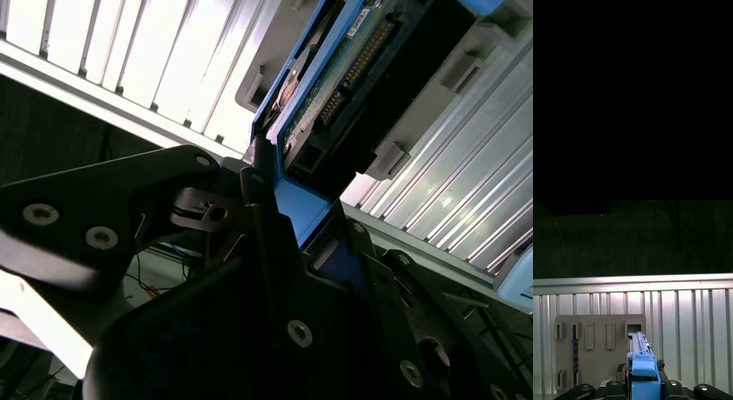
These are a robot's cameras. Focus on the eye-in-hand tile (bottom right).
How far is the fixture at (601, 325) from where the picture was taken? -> 36.8cm.
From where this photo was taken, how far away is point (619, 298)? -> Around 38.2cm.
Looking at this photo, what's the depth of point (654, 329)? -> It's about 38.2cm away.
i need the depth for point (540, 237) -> Close to 121.4cm.
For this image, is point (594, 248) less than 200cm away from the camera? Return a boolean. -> True
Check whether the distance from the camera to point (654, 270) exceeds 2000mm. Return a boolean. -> False
